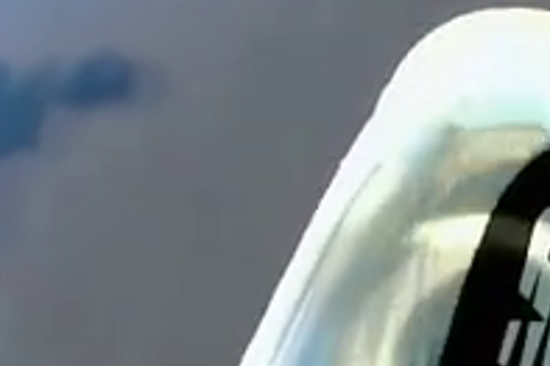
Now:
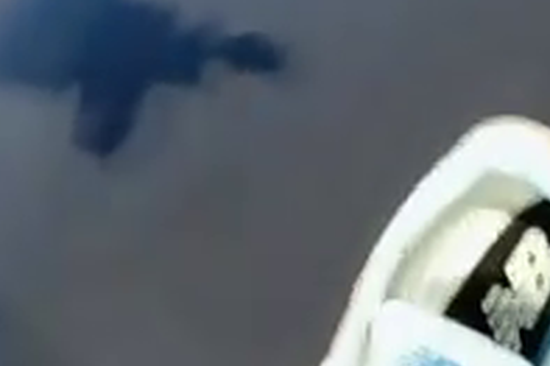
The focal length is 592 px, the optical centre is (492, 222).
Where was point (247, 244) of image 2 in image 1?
[139, 340]
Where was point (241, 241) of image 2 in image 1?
[132, 338]
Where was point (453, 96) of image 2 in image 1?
[371, 51]
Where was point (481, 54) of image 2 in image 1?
out of view
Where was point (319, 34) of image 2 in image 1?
[176, 31]
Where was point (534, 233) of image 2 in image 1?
out of view
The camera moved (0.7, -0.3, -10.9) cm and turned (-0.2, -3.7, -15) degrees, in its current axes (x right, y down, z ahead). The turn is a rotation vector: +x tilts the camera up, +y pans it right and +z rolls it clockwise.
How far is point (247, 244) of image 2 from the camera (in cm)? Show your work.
Same point in image 1: (139, 340)
Lens distortion: too large to triangulate
Depth ~ 31.7 cm
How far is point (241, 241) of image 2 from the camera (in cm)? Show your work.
Same point in image 1: (132, 338)
Lens distortion: too large to triangulate
Depth ~ 31.8 cm
